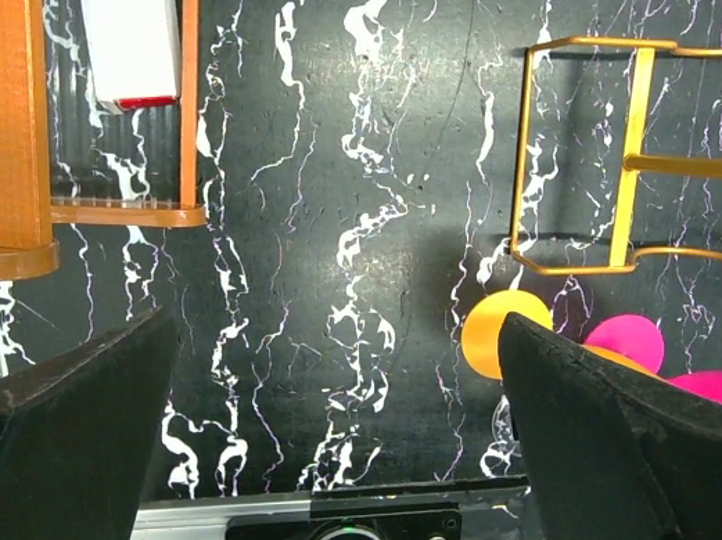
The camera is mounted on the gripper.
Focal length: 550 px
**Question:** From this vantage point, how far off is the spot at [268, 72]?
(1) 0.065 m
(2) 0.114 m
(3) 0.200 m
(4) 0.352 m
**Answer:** (4)

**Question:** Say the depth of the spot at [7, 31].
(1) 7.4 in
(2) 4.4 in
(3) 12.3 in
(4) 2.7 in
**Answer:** (1)

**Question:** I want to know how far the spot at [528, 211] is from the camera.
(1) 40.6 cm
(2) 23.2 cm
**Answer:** (1)

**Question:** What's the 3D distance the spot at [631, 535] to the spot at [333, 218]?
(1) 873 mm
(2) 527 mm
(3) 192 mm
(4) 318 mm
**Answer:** (4)

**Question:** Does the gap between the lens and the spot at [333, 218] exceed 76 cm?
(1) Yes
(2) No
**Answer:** (2)

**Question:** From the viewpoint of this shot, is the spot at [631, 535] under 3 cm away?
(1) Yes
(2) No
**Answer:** (2)

